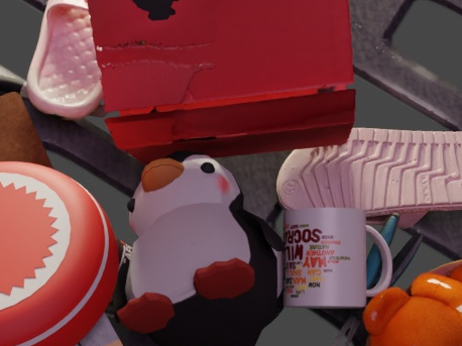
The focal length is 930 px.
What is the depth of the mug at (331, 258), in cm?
86.8
